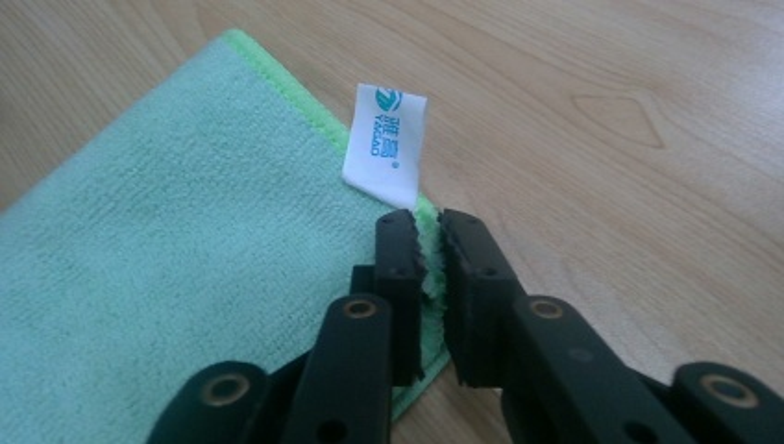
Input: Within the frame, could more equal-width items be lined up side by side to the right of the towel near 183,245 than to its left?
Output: yes
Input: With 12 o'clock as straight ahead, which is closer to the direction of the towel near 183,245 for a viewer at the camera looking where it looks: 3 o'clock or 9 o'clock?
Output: 9 o'clock
